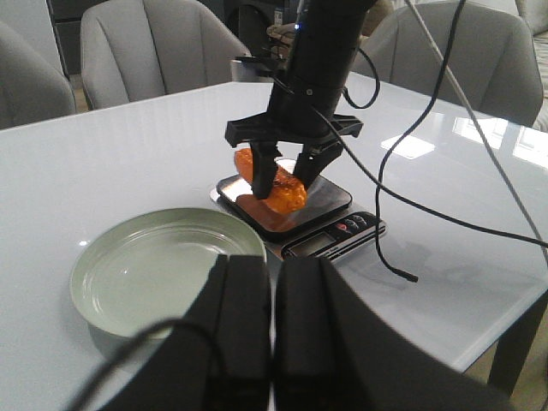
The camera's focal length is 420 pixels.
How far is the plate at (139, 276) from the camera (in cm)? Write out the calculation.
Real size ≈ 19.1 cm
Opposite edges: (82, 315), (231, 215)
Apparent size = √((231 - 82)² + (315 - 215)²) = 179 px
Distance from the camera = focal length · real size / apparent size = 420 · 19.1 / 179 = 44.8 cm
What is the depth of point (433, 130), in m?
0.812
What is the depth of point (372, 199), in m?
0.603
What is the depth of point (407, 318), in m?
0.421
